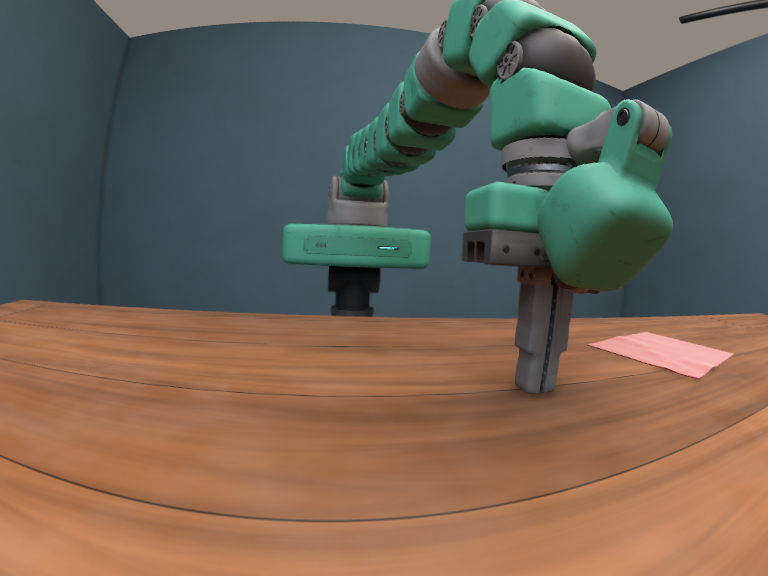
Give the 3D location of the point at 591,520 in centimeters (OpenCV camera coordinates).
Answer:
(7.6, 8.5, 9.8)

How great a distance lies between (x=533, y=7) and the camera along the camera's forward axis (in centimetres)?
18.5

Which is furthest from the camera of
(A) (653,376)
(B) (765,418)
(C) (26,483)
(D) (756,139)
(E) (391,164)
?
(D) (756,139)

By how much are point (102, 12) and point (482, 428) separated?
254.8 centimetres

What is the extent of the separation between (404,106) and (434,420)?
381mm

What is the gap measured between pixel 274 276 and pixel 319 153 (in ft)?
2.35

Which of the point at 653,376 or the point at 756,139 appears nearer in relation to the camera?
the point at 653,376

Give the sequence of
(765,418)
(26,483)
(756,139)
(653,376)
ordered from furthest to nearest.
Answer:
(756,139)
(653,376)
(765,418)
(26,483)

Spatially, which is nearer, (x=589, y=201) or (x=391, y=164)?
(x=589, y=201)

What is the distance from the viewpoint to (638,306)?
2.12m

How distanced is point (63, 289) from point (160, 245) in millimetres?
631

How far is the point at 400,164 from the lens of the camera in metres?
0.57

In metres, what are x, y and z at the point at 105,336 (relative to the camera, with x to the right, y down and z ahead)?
(-0.270, 0.047, 0.276)

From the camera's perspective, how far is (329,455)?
0.15 meters

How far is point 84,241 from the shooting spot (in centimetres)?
155.9

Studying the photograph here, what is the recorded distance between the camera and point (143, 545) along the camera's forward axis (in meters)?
0.07

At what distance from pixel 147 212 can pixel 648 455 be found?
2.26m

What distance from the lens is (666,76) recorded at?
1626 mm

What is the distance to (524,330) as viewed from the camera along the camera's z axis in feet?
0.74

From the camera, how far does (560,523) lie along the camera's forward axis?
0.328 feet

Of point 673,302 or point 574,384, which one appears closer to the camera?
point 574,384

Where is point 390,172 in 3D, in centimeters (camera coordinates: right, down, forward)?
(1.3, -22.2, 67.2)

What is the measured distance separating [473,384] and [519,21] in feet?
0.82
